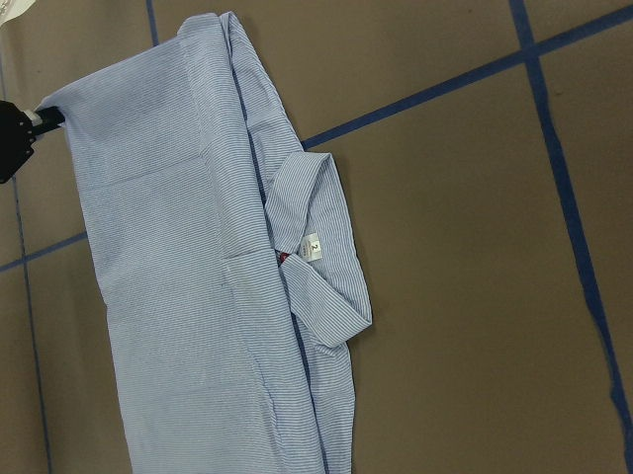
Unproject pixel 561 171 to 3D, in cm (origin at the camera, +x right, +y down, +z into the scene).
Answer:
(17.8, -4.7, 33.5)

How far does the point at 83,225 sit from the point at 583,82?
624mm

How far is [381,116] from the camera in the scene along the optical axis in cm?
41.1

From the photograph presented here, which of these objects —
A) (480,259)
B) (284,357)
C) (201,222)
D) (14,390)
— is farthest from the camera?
(14,390)

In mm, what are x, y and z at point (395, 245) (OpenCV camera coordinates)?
(68, 9, 402)

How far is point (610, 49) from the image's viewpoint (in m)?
0.319

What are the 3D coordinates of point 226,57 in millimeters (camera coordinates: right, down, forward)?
(-98, -192, 492)

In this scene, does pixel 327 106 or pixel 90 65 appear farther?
pixel 90 65

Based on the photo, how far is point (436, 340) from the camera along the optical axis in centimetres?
38.2

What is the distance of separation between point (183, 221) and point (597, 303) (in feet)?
1.381

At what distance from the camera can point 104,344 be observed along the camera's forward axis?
0.626 metres

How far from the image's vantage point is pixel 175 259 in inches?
21.37

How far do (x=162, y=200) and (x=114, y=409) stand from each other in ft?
0.966

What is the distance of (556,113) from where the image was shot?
337 mm

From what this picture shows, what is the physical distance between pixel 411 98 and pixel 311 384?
280 millimetres

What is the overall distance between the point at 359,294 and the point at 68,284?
0.480m

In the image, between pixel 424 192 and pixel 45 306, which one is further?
pixel 45 306

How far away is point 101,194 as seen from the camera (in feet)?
1.965

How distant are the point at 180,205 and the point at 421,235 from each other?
295mm

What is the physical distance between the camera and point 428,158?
387 mm

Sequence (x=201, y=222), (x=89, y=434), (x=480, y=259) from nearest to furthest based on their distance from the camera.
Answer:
(x=480, y=259), (x=201, y=222), (x=89, y=434)

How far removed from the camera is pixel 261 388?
465 millimetres
